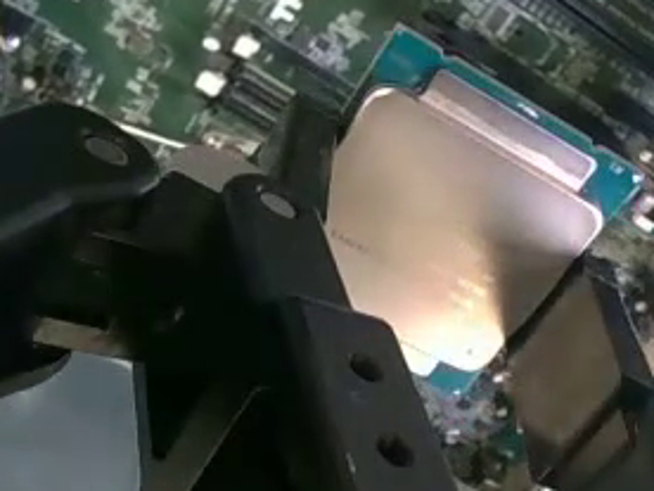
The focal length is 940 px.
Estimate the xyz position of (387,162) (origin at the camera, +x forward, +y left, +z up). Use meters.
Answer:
(0.137, -0.009, 0.012)

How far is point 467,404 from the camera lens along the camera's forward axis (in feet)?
1.513

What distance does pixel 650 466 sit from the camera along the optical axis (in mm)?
106

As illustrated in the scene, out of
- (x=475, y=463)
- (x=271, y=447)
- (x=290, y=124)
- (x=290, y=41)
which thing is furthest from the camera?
(x=475, y=463)

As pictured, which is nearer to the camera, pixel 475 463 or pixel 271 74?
pixel 271 74

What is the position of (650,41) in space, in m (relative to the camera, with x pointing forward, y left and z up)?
(0.362, -0.128, 0.081)

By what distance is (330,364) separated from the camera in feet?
0.276

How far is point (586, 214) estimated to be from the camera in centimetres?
13.9

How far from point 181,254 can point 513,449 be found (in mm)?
391

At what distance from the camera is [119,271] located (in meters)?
0.104

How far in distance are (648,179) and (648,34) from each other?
0.214 ft

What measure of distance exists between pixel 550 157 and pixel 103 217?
67 millimetres

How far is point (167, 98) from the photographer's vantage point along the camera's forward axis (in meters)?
0.390

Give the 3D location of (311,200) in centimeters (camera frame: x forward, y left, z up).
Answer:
(12.2, 0.2, 0.6)

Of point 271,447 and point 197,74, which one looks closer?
point 271,447

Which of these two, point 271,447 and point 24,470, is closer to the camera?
point 271,447

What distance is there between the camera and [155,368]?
106 mm

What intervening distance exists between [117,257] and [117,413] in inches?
13.43

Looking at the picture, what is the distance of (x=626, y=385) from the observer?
0.407ft

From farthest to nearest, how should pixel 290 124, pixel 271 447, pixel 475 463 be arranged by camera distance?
pixel 475 463
pixel 290 124
pixel 271 447

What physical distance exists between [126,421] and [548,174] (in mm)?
328

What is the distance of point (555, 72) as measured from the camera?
371 mm
